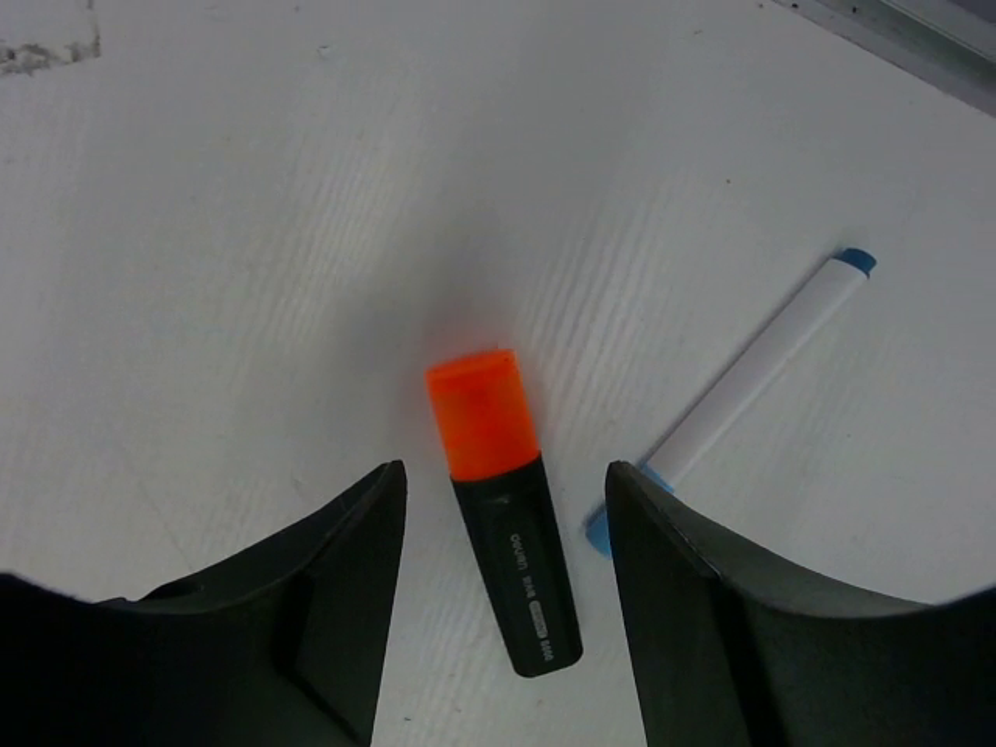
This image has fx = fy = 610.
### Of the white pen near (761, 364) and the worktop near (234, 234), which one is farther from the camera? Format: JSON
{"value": "white pen"}

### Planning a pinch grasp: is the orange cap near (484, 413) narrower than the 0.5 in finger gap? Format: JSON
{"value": false}

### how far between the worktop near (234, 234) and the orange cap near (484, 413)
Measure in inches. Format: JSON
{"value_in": 3.3}

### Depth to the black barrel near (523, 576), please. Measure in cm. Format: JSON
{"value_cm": 18.2}

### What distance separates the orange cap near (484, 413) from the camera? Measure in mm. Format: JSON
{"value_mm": 169}

